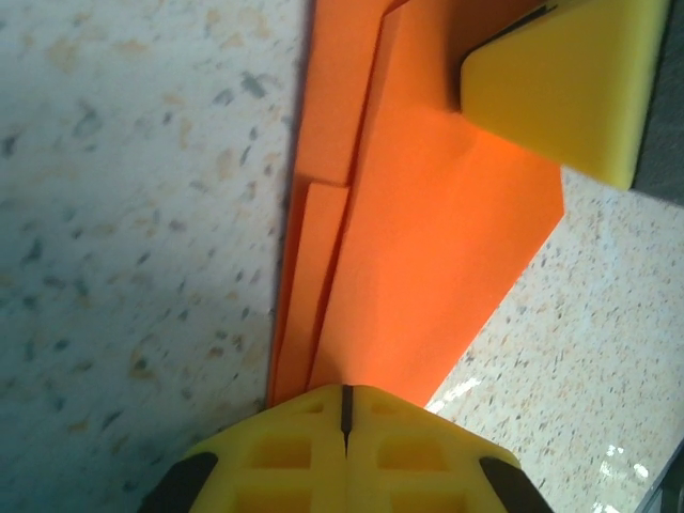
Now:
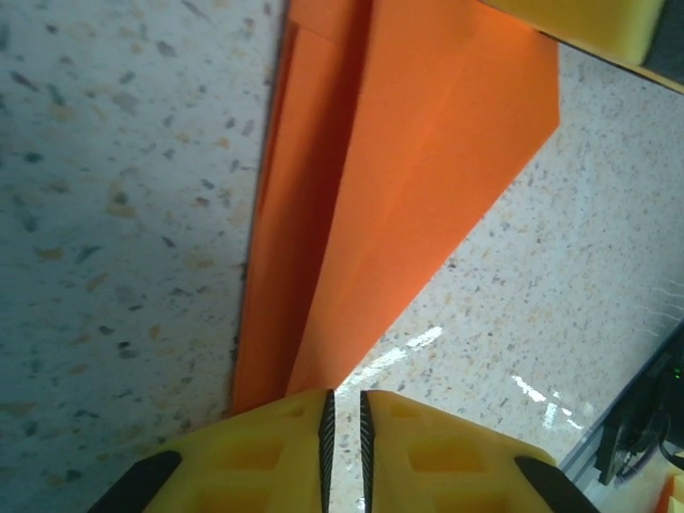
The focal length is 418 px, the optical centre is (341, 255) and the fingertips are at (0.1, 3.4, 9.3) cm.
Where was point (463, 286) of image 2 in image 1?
[484, 377]
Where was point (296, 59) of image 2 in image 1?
[308, 208]
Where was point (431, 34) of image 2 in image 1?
[428, 154]
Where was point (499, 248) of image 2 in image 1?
[518, 332]
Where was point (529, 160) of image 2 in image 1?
[540, 246]
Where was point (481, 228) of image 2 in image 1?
[497, 317]
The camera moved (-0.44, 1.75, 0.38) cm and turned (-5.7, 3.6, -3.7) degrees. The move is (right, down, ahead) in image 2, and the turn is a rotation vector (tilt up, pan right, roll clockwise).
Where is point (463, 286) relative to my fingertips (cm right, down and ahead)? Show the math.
Match in image 1: (484, 377)
Lens distortion: small
Corrected for the turn = (484, 377) rotated by (5.7, -3.6, 3.7) degrees = (446, 339)
Parallax in y = 339 - 286 = 53 px
Pixels from centre = 339 - 255 = 84 px
Depth = (focal length * move down - pixels from centre * move ahead) / parallax = (418 * 1.75 - 84 * 0.38) / 53 = (731.5 - 31.92) / 53 = 699.58 / 53 = 13.2 cm
Right of the camera = (x - centre x) * depth / focal length = (463 - 341) * 13.2 / 418 = 3.9 cm
Down from the camera = (y - centre y) * depth / focal length = (286 - 255) * 13.2 / 418 = 1.0 cm
From the fingertips = (right, down, depth) - fingertips = (3.9, 1.0, 13.2) - (0.1, 3.4, 9.3) = (3.8, -2.4, 3.9) cm
Between the fingers? no
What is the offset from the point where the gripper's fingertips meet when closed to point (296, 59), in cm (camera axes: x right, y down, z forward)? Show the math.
Match in image 1: (308, 208)
Lens distortion: small
Corrected for the turn = (308, 208) rotated by (5.7, -3.6, 3.7) degrees = (285, 162)
Parallax in y = 162 - 59 = 103 px
Pixels from centre = 162 - 255 = -93 px
Depth = (focal length * move down - pixels from centre * move ahead) / parallax = (418 * 1.75 - (-93) * 0.38) / 103 = (731.5 - (-35.34)) / 103 = 766.84 / 103 = 7.4 cm
Right of the camera = (x - centre x) * depth / focal length = (296 - 341) * 7.4 / 418 = -0.8 cm
Down from the camera = (y - centre y) * depth / focal length = (59 - 255) * 7.4 / 418 = -3.5 cm
From the fingertips = (right, down, depth) - fingertips = (-0.8, -3.5, 7.4) - (0.1, 3.4, 9.3) = (-0.9, -6.9, -1.9) cm
Between the fingers? no
